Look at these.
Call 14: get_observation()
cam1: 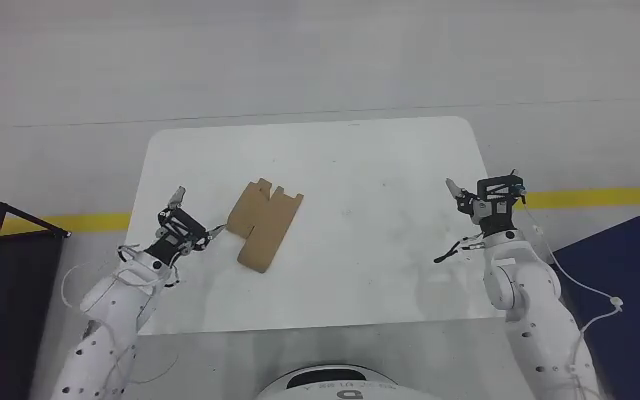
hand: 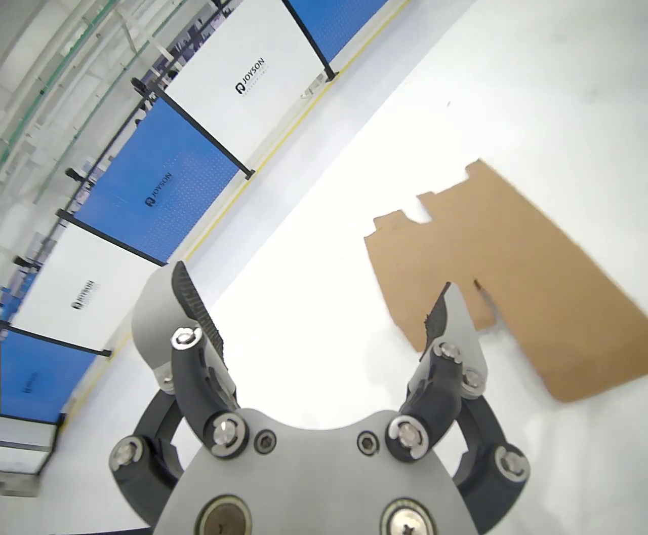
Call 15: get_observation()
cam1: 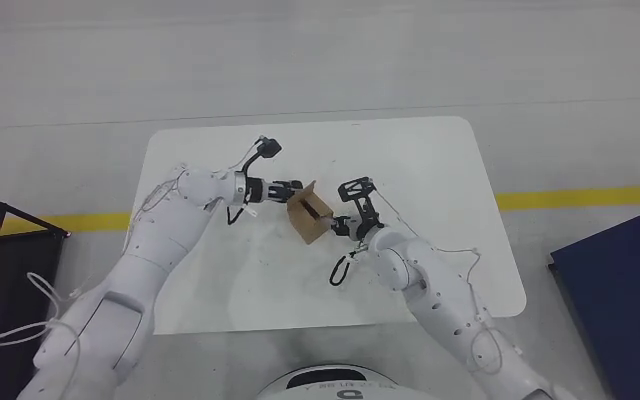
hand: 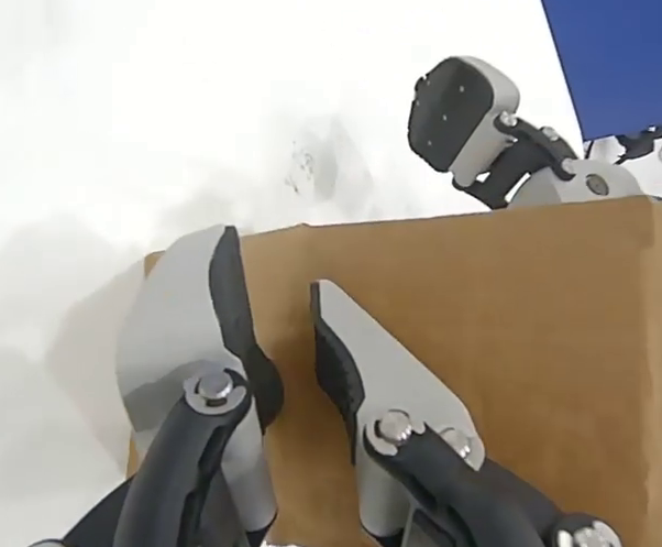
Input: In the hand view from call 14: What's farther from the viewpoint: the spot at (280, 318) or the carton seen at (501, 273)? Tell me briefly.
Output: The spot at (280, 318) is the farther one.
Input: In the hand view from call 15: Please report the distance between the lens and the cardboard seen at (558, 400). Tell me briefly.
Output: Estimated at 11.1 cm.
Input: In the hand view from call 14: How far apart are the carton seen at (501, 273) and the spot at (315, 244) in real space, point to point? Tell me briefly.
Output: Roughly 23.8 cm.
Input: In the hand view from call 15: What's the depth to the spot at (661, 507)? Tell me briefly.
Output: 10.2 cm.
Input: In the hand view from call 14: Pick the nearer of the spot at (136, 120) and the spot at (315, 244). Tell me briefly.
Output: The spot at (315, 244) sits closer.
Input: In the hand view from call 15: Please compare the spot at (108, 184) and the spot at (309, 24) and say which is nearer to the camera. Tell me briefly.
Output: The spot at (108, 184) is nearer.
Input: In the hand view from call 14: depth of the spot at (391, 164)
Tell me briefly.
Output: 35.0 cm, roughly.
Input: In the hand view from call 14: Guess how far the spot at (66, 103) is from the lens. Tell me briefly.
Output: The spot at (66, 103) sits about 318.2 cm away.
